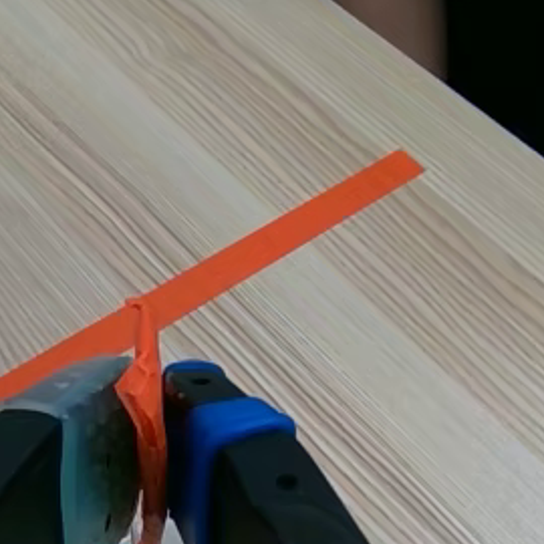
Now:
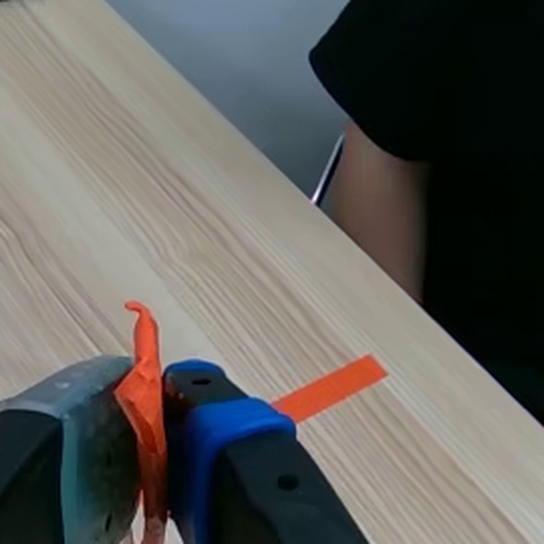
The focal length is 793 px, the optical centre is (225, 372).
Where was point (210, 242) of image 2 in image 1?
[193, 40]
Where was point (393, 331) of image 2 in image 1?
[427, 122]
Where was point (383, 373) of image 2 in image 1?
[420, 169]
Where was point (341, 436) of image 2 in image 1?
[377, 244]
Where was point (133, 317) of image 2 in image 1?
[108, 129]
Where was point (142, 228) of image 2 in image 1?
[108, 30]
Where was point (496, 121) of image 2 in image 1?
out of view
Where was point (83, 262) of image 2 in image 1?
[40, 74]
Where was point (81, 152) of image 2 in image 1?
out of view
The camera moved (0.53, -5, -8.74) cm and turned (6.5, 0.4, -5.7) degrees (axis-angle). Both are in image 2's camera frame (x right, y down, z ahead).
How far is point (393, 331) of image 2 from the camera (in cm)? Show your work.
Match in image 1: (427, 122)
Lens distortion: small
With the camera's turn undone = (427, 122) rotated by (-6.5, -0.4, 5.7) degrees = (434, 238)
Shift in y = 238 − 331 = -93 px
Pixels from centre = 238 − 372 = -134 px
Depth = (focal length × move down − pixels from centre × move ahead) / shift = (793 × (-5) − (-134) × (-8.74)) / (-93) = (-3965 − 1171.16) / (-93) = -5136.16 / (-93) = 55.2 cm
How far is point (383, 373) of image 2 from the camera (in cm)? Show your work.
Match in image 1: (420, 169)
Lens distortion: small
With the camera's turn undone = (420, 169) rotated by (-6.5, -0.4, 5.7) degrees = (425, 282)
Shift in y = 282 − 373 = -91 px
Pixels from centre = 282 − 372 = -90 px
Depth = (focal length × move down − pixels from centre × move ahead) / shift = (793 × (-5) − (-90) × (-8.74)) / (-91) = (-3965 − 786.6) / (-91) = -4751.6 / (-91) = 52.2 cm
